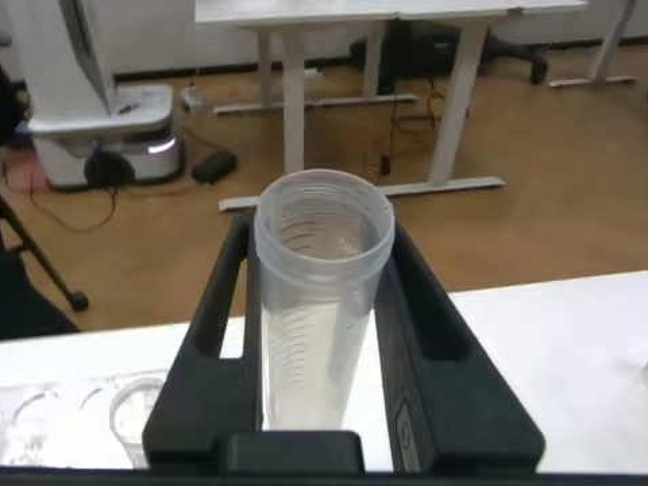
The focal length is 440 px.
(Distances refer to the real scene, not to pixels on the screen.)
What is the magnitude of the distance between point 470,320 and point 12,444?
1.186ft

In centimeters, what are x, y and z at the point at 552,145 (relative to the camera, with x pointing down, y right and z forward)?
(-47.2, 109.1, 222.4)

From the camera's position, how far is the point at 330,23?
1290 mm

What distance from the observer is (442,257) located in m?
1.548

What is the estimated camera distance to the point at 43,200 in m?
1.702

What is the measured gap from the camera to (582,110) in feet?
8.375

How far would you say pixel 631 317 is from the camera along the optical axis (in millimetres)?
405

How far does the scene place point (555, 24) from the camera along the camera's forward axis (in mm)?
3322

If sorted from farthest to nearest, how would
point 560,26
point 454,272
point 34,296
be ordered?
point 560,26, point 454,272, point 34,296

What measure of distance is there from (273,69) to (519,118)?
5.159 ft

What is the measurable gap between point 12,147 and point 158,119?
0.968 meters

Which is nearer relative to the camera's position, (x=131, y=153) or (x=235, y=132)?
(x=131, y=153)

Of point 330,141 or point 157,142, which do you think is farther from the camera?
point 330,141

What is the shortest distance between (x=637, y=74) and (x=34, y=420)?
3.709 meters

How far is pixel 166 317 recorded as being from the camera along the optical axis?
1.266m

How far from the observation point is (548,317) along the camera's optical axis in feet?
1.309

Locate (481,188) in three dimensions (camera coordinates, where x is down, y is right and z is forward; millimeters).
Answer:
(-227, 645, 1894)

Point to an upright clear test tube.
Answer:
(315,311)
